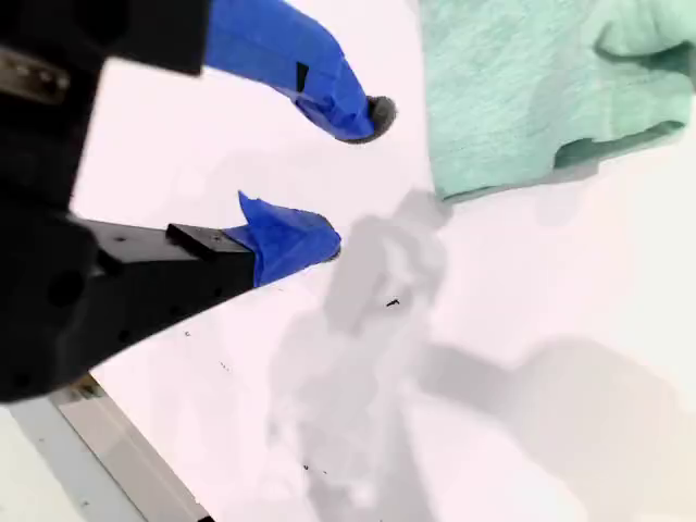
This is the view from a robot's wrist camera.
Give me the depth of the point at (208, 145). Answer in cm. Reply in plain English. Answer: The z-distance from the camera to the point at (208, 145) is 22.0 cm.
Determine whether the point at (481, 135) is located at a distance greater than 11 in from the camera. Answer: No
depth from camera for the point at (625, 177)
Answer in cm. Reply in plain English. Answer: The z-distance from the camera to the point at (625, 177) is 11.8 cm.
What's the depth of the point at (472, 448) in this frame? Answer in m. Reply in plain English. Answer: Measured from the camera, the point at (472, 448) is 0.136 m away.
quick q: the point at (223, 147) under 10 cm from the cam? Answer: No
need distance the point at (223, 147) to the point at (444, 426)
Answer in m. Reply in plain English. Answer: Taking depth into account, the point at (223, 147) and the point at (444, 426) are 0.159 m apart.
